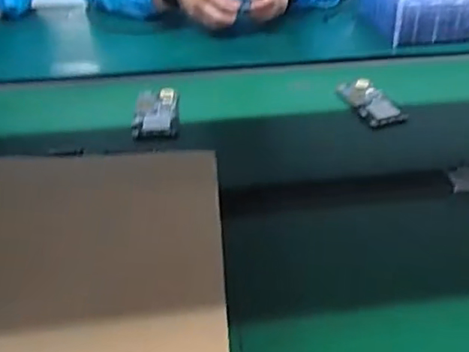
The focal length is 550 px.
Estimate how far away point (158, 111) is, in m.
0.841
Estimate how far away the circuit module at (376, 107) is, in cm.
87.9
